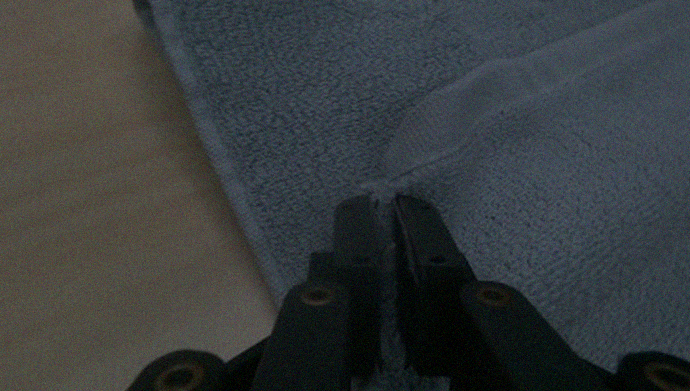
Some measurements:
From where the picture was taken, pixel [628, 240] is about 14 cm away.
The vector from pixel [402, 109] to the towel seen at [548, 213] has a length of 6 cm.
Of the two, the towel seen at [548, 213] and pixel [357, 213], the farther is the towel seen at [548, 213].
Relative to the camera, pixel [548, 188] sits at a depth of 14 cm.
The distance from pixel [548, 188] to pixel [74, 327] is 15 cm.
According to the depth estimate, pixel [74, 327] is 10 cm from the camera.
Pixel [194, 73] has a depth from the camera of 13 cm.
